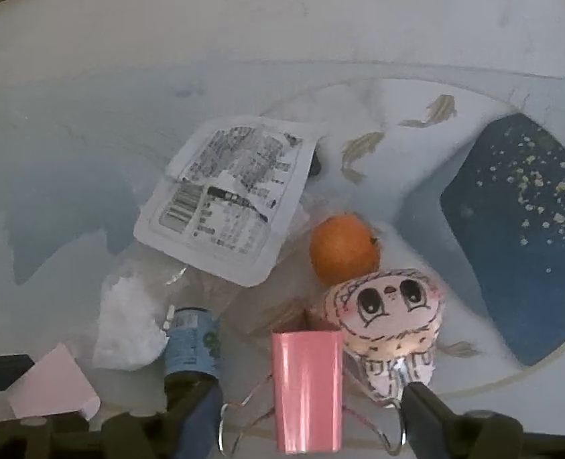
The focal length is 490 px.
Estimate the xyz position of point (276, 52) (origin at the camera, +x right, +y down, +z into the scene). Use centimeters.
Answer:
(-0.6, -15.0, 40.6)

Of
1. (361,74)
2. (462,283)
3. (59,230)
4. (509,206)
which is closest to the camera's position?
(462,283)

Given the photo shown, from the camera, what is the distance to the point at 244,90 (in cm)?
37.3

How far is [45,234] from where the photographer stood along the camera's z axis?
30.4cm

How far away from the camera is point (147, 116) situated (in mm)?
371

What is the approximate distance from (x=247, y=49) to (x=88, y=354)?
0.951 ft

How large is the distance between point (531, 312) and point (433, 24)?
11.72 inches

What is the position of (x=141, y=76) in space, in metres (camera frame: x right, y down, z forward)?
(-0.125, -0.136, 0.415)

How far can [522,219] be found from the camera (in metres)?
0.259

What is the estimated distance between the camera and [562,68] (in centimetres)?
35.5

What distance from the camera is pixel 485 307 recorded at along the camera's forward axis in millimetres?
227

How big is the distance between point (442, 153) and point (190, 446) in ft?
0.826

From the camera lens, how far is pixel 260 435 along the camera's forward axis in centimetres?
20.3

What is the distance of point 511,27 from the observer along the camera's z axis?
0.403m

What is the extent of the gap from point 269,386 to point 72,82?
0.361 metres

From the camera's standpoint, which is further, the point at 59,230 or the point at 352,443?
the point at 59,230

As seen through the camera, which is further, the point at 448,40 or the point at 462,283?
the point at 448,40

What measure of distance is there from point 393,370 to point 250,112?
222 mm

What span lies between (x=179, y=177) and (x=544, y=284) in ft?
0.622

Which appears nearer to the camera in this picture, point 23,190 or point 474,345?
point 474,345

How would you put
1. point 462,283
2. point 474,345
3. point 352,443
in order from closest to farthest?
point 352,443, point 474,345, point 462,283

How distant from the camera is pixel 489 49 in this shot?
37.8 cm

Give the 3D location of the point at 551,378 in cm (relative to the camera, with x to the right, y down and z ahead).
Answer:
(12.3, 6.7, 19.8)
